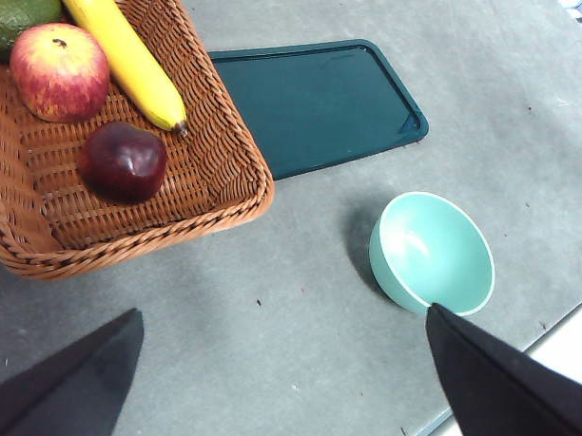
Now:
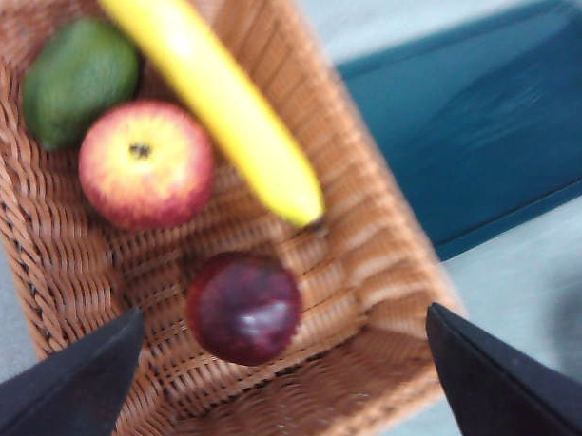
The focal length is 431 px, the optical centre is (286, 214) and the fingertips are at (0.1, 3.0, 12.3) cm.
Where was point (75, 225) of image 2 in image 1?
out of view
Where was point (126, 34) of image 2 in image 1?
out of view
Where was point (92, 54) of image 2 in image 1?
out of view
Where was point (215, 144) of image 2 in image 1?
[111, 69]
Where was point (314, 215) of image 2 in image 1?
[179, 120]
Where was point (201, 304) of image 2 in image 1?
[92, 146]
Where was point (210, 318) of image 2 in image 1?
[99, 150]
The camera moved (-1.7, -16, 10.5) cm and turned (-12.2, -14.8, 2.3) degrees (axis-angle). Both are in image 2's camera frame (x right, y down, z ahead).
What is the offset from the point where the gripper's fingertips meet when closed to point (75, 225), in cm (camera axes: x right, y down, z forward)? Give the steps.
Same point in image 1: out of view, so can't triangulate
Depth ~ 25.2 cm
Right of the camera = (x - centre x) * depth / focal length = (75 - 286) * 25.2 / 431 = -12.3 cm
Down from the camera = (y - centre y) * depth / focal length = (225 - 214) * 25.2 / 431 = 0.6 cm
From the fingertips = (right, down, depth) - fingertips = (-12.3, 0.6, 25.2) - (0.1, 3.0, 12.3) = (-12.4, -2.4, 12.9) cm
If I closed now, would that point be between the fingertips? no
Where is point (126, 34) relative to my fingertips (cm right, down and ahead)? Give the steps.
Same point in image 1: out of view, so can't triangulate
Depth ~ 25.6 cm
Right of the camera = (x - centre x) * depth / focal length = (126 - 286) * 25.6 / 431 = -9.5 cm
Down from the camera = (y - centre y) * depth / focal length = (34 - 214) * 25.6 / 431 = -10.7 cm
From the fingertips = (right, down, depth) - fingertips = (-9.5, -10.7, 25.6) - (0.1, 3.0, 12.3) = (-9.6, -13.7, 13.3) cm
If I closed now, would that point be between the fingertips? no
